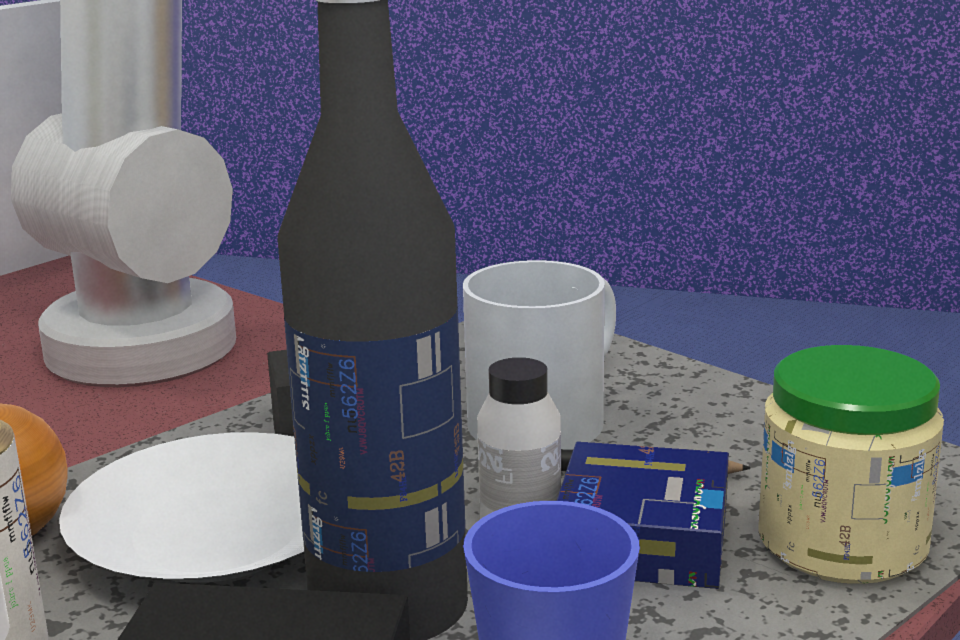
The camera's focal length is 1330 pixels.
> Compute the norm of the vector from the plate @ (x=191, y=509) to the bottle @ (x=518, y=437). Use cm.
18.8
> Does the box @ (x=658, y=505) lie beyond 150 cm of the camera?
no
> Looking at this photo, what's the depth of the bottle @ (x=518, y=437), in cm?
66.7
> distance from the mug @ (x=542, y=336) to the box @ (x=658, y=505), in cm?
13.8
> please estimate depth for the plate @ (x=191, y=509)
Use cm.
72.0
> What's the z-distance of the mug @ (x=542, y=336) from the camera, in cm?
75.2
